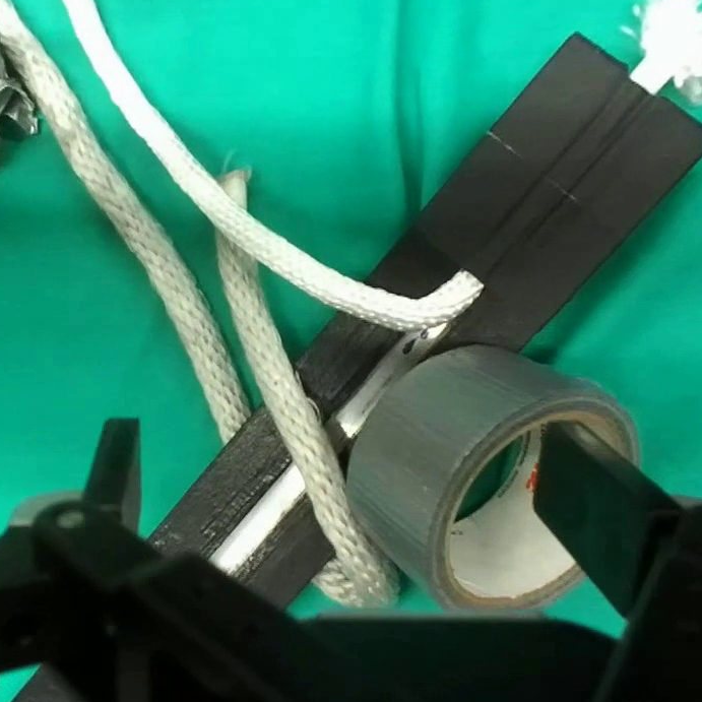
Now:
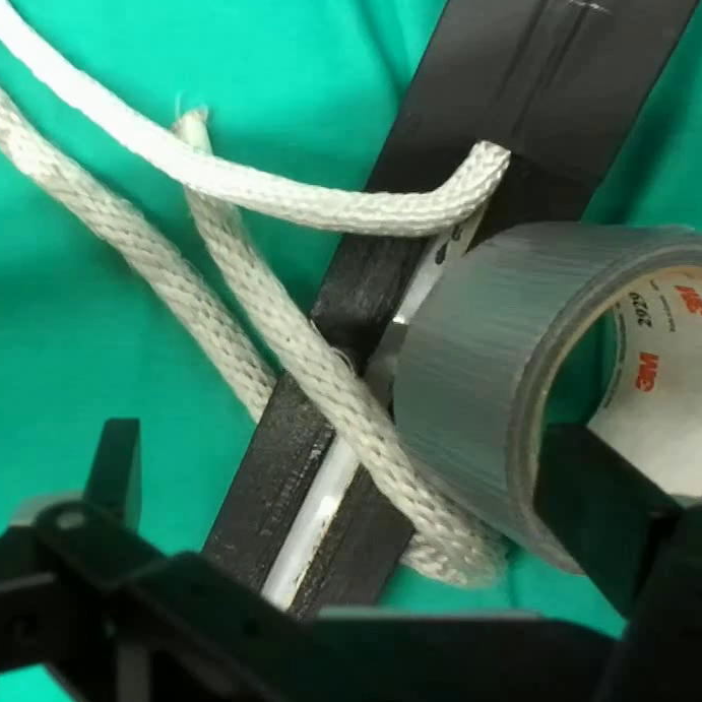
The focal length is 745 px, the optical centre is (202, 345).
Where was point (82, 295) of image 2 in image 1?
[99, 292]
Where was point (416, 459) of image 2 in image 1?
[354, 503]
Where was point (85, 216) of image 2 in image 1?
[124, 229]
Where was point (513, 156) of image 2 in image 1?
[484, 290]
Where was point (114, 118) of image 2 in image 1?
[176, 158]
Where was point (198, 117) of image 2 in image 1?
[243, 176]
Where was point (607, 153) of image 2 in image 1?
[552, 308]
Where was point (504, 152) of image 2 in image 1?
[478, 285]
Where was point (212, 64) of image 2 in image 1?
[266, 136]
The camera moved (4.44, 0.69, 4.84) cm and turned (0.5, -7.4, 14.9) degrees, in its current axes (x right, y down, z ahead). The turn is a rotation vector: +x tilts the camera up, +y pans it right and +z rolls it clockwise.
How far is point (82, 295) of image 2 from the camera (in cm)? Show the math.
Match in image 1: (99, 292)
Lens distortion: small
With the camera's turn undone = (99, 292) rotated by (-0.5, 7.4, -14.9) degrees = (186, 315)
Disparity in x = 186 - 82 = 104 px
Pixels from centre = 186 - 202 = -16 px
Depth = (focal length * move right - pixels from centre * move ahead) / disparity = (745 * 4.44 - (-16) * 4.84) / 104 = (3307.8 - (-77.44)) / 104 = 3385.24 / 104 = 32.6 cm
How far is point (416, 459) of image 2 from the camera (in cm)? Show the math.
Match in image 1: (354, 503)
Lens distortion: small
With the camera's turn undone = (354, 503) rotated by (-0.5, 7.4, -14.9) degrees = (495, 457)
Disparity in x = 495 - 416 = 79 px
Pixels from centre = 495 - 202 = 293 px
Depth = (focal length * move right - pixels from centre * move ahead) / disparity = (745 * 4.44 - 293 * 4.84) / 79 = (3307.8 - 1418.12) / 79 = 1889.68 / 79 = 23.9 cm
